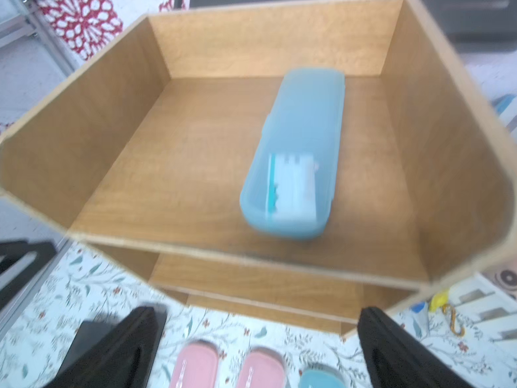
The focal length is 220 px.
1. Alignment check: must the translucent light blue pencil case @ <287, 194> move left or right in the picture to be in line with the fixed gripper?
left
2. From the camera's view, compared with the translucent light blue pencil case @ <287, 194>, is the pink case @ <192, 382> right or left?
left
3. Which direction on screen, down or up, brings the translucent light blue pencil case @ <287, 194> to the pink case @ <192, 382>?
down
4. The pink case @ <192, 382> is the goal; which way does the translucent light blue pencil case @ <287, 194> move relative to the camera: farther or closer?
farther
